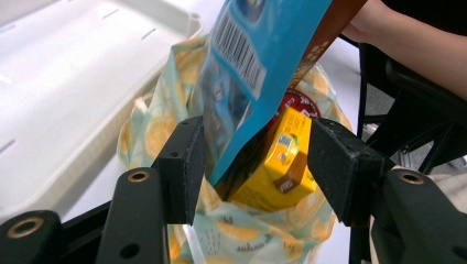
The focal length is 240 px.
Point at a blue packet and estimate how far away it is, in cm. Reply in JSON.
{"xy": [263, 30], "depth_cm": 11.0}
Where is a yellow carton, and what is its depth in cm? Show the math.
Position in the image: (279, 183)
Edge pixels: (261, 154), (315, 186)
Apparent size = √((315 − 261)² + (186 − 154)²) = 63 px
Physical size ≈ 4.2 cm
Depth = focal length × physical size / apparent size = 240 × 4.2 / 63 = 16.0 cm
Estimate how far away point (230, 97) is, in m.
0.150
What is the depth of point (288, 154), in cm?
16.7
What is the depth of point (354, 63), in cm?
48.0
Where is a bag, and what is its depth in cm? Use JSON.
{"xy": [237, 233], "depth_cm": 16.2}
